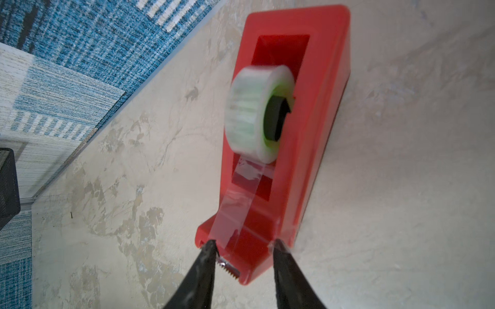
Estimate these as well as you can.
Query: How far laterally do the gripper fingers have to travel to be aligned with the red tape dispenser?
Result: 1.5 cm to the right.
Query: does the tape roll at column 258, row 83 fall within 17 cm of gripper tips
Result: Yep.
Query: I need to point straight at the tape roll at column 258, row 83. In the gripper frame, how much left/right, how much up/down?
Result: 0.6 cm to the right and 7.8 cm up.
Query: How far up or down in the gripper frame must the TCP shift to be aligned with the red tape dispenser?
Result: 5.9 cm up.
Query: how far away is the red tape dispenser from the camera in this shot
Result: ~9.0 cm.
